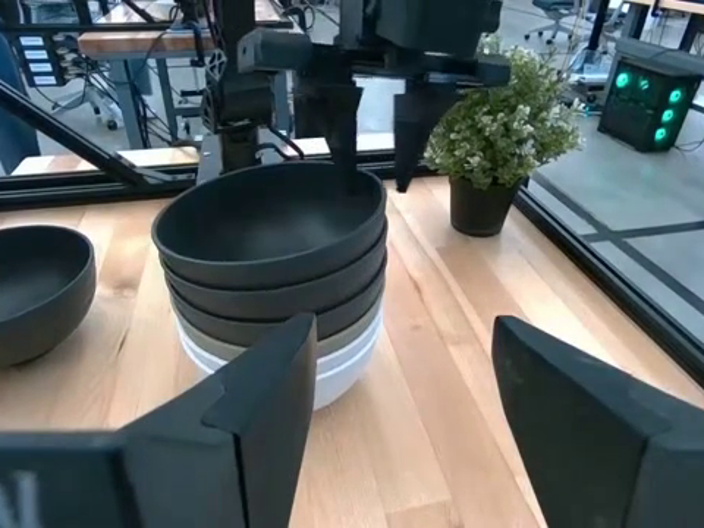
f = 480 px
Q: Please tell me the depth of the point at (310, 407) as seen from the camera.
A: About 9.7 centimetres from the camera.
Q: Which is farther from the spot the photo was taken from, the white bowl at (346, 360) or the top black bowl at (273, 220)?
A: the top black bowl
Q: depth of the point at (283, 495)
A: That's 7.9 centimetres.
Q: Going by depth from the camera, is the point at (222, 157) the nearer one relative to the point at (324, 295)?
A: no
